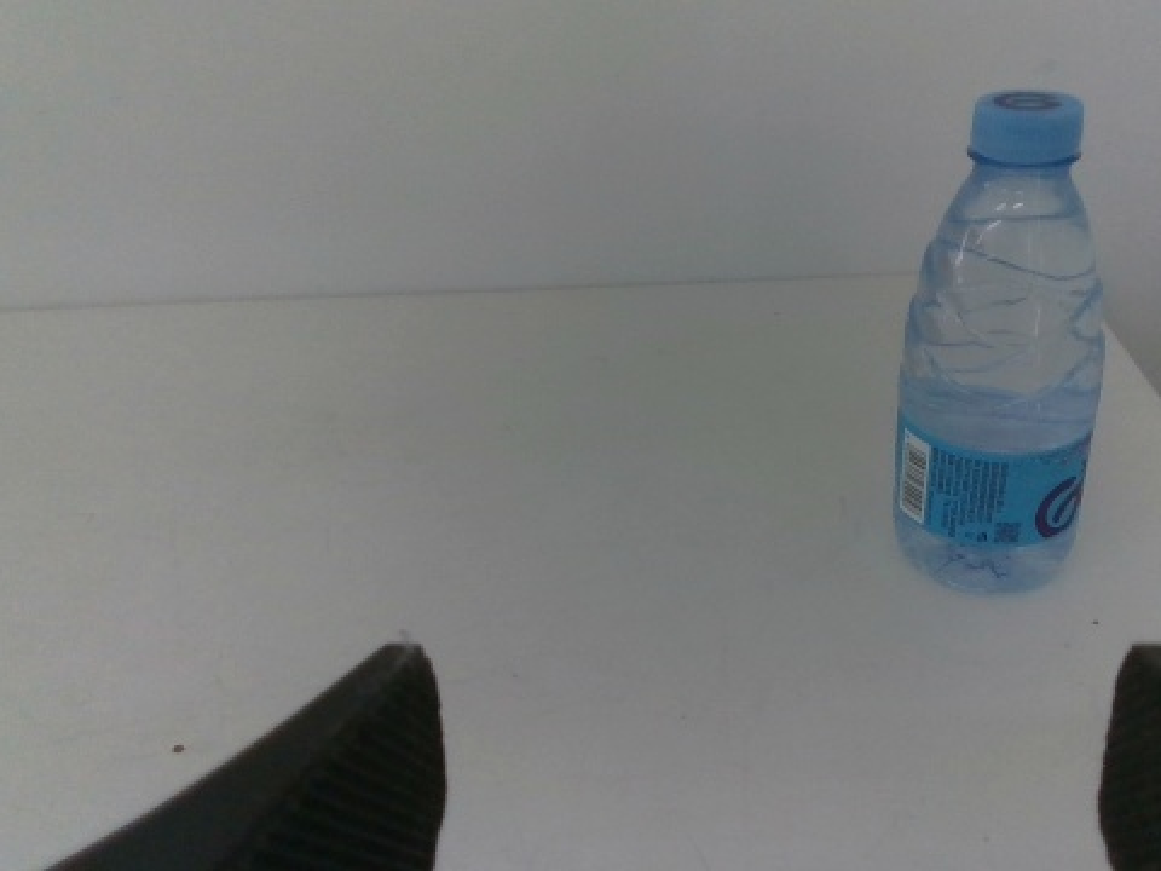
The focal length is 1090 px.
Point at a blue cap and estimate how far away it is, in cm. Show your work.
Location: (1024, 134)
Opposite edges: (973, 127), (1082, 127)
Size in pixels = 1082 - 973 = 109 px
True size ≈ 3.0 cm
Distance from the camera = focal length × true size / size in pixels = 1090 × 3.0 / 109 = 30.0 cm
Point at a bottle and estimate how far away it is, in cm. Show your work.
Location: (1002, 325)
Opposite edges: (979, 588), (1029, 92)
Size in pixels = √((1029 - 979)² + (588 - 92)²) = 499 px
True size ≈ 16.9 cm
Distance from the camera = focal length × true size / size in pixels = 1090 × 16.9 / 499 = 36.9 cm
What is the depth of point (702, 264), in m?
0.63
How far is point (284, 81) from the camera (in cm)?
56.4
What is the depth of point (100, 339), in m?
0.60
